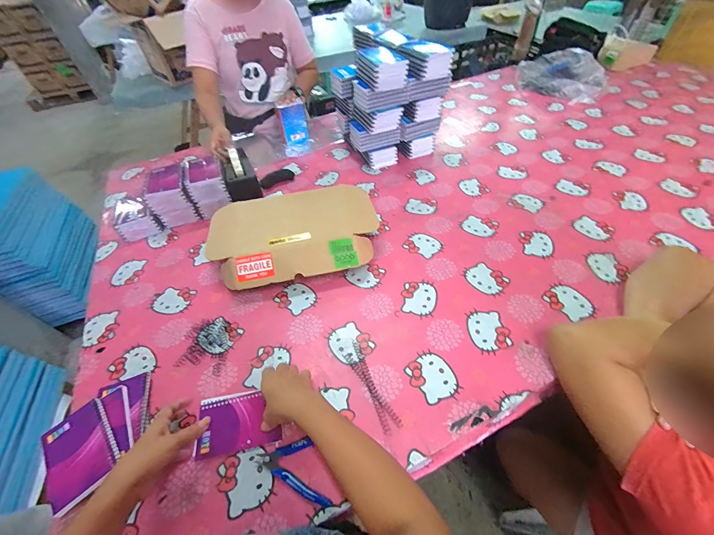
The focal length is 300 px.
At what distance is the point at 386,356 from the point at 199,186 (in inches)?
24.36

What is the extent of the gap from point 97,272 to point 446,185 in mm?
945

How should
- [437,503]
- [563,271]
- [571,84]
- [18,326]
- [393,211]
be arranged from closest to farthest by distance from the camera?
[563,271] < [393,211] < [437,503] < [571,84] < [18,326]

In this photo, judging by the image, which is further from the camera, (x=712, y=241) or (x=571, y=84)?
(x=571, y=84)

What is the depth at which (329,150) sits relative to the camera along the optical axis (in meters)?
1.06

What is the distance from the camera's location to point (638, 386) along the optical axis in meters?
0.42

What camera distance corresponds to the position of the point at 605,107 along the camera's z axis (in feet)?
3.78

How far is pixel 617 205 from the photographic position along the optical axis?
2.533 feet

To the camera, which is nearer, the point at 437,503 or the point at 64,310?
the point at 437,503

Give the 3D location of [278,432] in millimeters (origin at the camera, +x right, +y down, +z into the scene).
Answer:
(-120, 252, 458)

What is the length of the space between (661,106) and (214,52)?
164.7 cm

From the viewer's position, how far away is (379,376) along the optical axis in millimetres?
513

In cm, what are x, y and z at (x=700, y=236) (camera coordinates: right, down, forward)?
(79.1, -7.1, 69.0)

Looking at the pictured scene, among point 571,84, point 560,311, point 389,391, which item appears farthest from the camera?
point 571,84

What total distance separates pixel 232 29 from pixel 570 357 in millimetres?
1312

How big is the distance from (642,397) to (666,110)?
4.213 ft

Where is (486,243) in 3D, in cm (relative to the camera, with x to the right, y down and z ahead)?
(30.3, -5.5, 70.4)

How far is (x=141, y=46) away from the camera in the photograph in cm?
163.6

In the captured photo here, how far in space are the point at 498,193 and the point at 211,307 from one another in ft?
2.56

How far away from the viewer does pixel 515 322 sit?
22.31 inches

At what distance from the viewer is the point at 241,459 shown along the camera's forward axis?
44.3 cm

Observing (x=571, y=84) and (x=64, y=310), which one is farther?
(x=64, y=310)

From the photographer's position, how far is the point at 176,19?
1.50 metres
